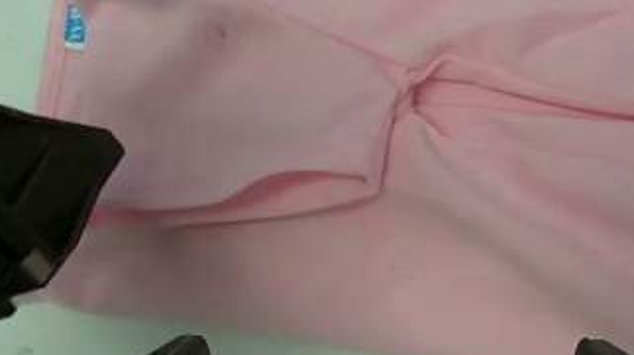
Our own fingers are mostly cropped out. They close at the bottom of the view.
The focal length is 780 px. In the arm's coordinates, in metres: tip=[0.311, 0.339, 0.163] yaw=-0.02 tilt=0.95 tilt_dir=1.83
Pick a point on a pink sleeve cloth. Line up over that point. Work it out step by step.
Pink sleeve cloth: pixel (470, 87)
Spot straight below the gripper: (528, 306)
Error right in the image ≈ -0.024 m
Error up in the image ≈ 0.086 m
Image right, in the arm's axes = (cos(yaw), sin(yaw)) = (cos(-0.02), sin(-0.02)) = (1.000, -0.020)
Image up, in the arm's axes = (-sin(yaw), cos(yaw)) = (0.020, 1.000)
Move = error right × image right + error up × image up = -0.024 × (1.000, -0.020) + 0.086 × (0.020, 1.000) = (-0.022, 0.086) m
Target = tip + move = (0.311, 0.339) + (-0.022, 0.086) = (0.289, 0.425) m
Distance to move = √((-0.022)² + 0.086²) = 0.089 m
Already lined up (within 0.02 m)? 0.089 ≥ 0.02, so no
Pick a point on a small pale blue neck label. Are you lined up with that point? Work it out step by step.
Small pale blue neck label: pixel (73, 24)
Spot straight below the gripper: (528, 306)
Error right in the image ≈ -0.222 m
Error up in the image ≈ 0.132 m
Image right, in the arm's axes = (cos(yaw), sin(yaw)) = (cos(-0.02), sin(-0.02)) = (1.000, -0.020)
Image up, in the arm's axes = (-sin(yaw), cos(yaw)) = (0.020, 1.000)
Move = error right × image right + error up × image up = -0.222 × (1.000, -0.020) + 0.132 × (0.020, 1.000) = (-0.219, 0.136) m
Target = tip + move = (0.311, 0.339) + (-0.219, 0.136) = (0.092, 0.475) m
Distance to move = √((-0.219)² + 0.136²) = 0.258 m
Lined up (within 0.02 m)? 0.258 ≥ 0.02, so no
